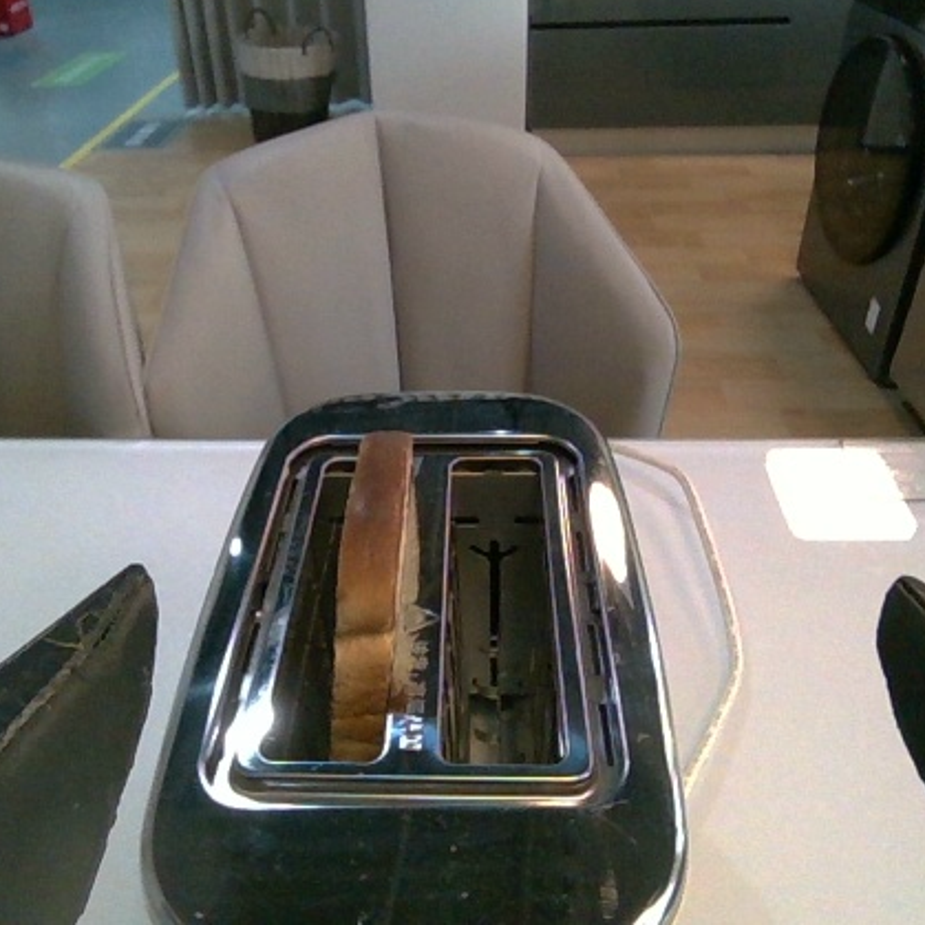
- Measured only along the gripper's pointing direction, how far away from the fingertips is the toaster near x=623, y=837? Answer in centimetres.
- 6.5cm
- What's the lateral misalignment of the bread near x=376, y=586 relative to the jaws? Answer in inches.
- Left by 1.1in
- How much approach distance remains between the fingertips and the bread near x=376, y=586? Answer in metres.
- 0.130m
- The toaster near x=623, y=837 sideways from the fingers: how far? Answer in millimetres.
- Right by 39mm
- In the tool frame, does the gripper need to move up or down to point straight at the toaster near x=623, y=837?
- Down
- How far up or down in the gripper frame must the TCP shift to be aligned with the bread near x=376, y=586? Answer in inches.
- Down by 4.5in
